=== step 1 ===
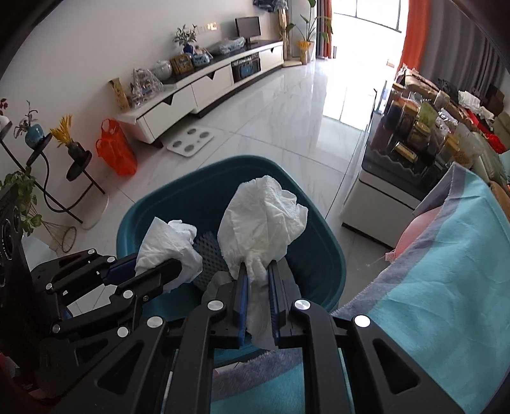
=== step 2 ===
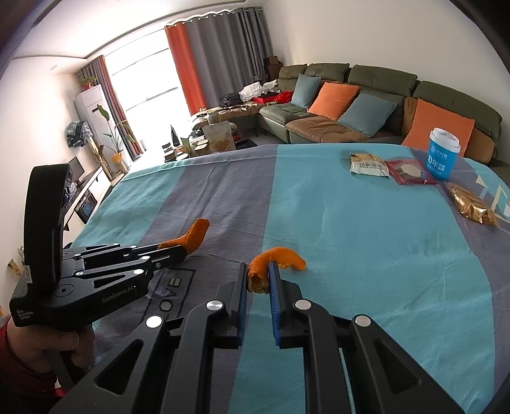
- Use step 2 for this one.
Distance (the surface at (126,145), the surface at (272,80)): 2.88 metres.
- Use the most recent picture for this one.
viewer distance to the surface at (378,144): 0.29 metres.
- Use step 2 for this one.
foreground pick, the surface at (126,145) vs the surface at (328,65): The surface at (328,65).
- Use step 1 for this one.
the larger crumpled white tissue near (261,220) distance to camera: 0.12 metres.
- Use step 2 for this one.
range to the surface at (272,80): 2.73 metres.
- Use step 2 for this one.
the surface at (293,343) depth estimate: 0.06 metres.
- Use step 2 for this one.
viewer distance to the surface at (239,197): 0.25 metres.
